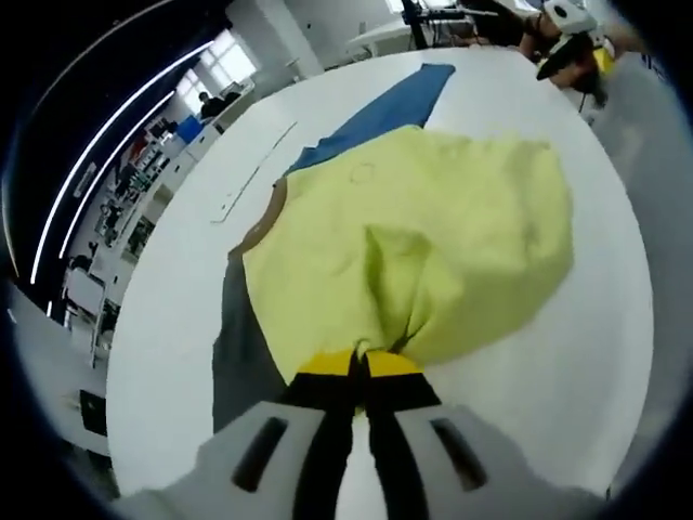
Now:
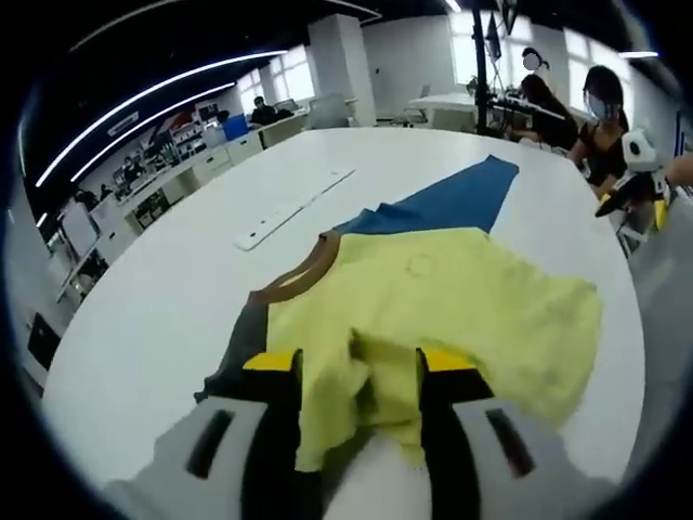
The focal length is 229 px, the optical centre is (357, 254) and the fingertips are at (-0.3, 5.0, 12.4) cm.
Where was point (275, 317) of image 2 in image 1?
[250, 262]
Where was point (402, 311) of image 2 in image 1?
[355, 215]
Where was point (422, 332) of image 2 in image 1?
[377, 224]
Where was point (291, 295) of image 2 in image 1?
[258, 239]
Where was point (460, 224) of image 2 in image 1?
[392, 128]
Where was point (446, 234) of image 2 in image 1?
[380, 140]
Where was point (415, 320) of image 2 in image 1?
[369, 217]
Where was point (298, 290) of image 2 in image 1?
[263, 233]
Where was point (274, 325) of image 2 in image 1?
[250, 268]
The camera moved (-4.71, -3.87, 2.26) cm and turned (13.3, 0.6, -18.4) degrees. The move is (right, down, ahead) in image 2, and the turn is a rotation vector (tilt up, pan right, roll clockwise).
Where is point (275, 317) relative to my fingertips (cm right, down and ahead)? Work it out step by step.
Match in image 1: (250, 262)
Lens distortion: too large to triangulate
Depth: about 19.6 cm
Right of the camera: about -7.5 cm
Down from the camera: about 5.9 cm
From the fingertips = (right, down, depth) - fingertips = (-7.5, 5.9, 19.6) - (-0.3, 5.0, 12.4) = (-7.2, 0.9, 7.2) cm
Between the fingers? no
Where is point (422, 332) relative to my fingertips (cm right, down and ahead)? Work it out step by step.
Match in image 1: (377, 224)
Lens distortion: too large to triangulate
Depth: about 17.2 cm
Right of the camera: about 5.3 cm
Down from the camera: about 6.3 cm
From the fingertips = (right, down, depth) - fingertips = (5.3, 6.3, 17.2) - (-0.3, 5.0, 12.4) = (5.6, 1.3, 4.8) cm
Between the fingers? no
